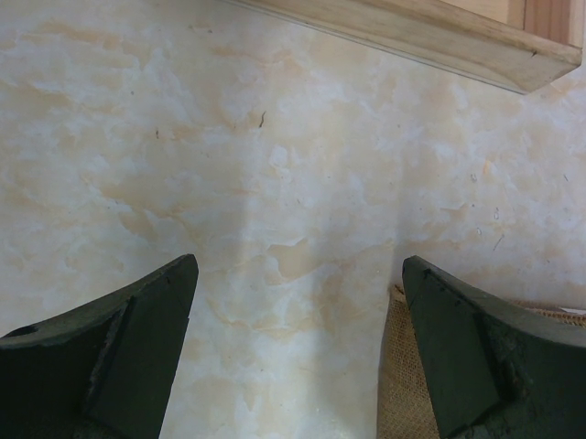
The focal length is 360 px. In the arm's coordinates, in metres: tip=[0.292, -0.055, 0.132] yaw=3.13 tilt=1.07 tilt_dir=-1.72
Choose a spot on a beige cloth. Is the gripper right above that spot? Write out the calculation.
Beige cloth: at (406, 412)
Spot straight below the gripper: (264, 275)
Error right in the image ≈ 0.102 m
Error up in the image ≈ -0.098 m
Image right, in the arm's axes = (cos(yaw), sin(yaw)) = (cos(3.13), sin(3.13)) = (-1.000, 0.012)
Image up, in the arm's axes = (-sin(yaw), cos(yaw)) = (-0.012, -1.000)
Move = error right × image right + error up × image up = 0.102 × (-1.000, 0.012) + (-0.098) × (-0.012, -1.000) = (-0.101, 0.099) m
Goal = tip + move = (0.292, -0.055) + (-0.101, 0.099) = (0.191, 0.044) m
Length of the move = √((-0.101)² + 0.099²) = 0.141 m
Lined up (within 0.02 m)? 0.141 ≥ 0.02, so no
